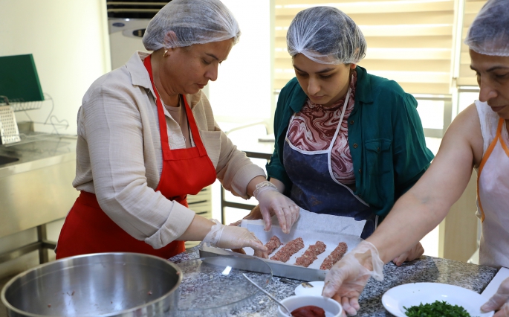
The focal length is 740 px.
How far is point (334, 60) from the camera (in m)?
2.208
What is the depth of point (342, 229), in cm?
216.9
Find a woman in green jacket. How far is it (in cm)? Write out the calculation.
Location: (343, 127)
Edge pixels: (310, 9), (397, 263)
Size in the image = sqrt((397 - 310)^2 + (263 - 9)^2) = 268 px
Real size ≈ 83.2 cm
Depth = focal length * real size / size in the image = 740 * 83.2 / 268 = 229.7 cm
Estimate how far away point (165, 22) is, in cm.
216.3
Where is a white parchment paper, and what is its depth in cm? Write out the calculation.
Location: (310, 233)
Edge pixels: (240, 225), (362, 230)
Size in the image = sqrt((362 - 240)^2 + (230 - 225)^2) = 122 px
Real size ≈ 36.5 cm
Depth = focal length * real size / size in the image = 740 * 36.5 / 122 = 221.4 cm
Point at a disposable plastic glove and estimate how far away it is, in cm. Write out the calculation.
Location: (232, 238)
Edge pixels: (206, 234), (266, 248)
Size in the image = sqrt((266 - 206)^2 + (248 - 234)^2) = 62 px
Real size ≈ 16.9 cm
Depth = focal length * real size / size in the image = 740 * 16.9 / 62 = 201.7 cm
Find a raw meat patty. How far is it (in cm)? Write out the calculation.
Location: (310, 254)
Edge pixels: (298, 265), (324, 243)
Size in the image = sqrt((324 - 298)^2 + (265 - 243)^2) = 34 px
Real size ≈ 9.5 cm
Depth = focal length * real size / size in the image = 740 * 9.5 / 34 = 206.8 cm
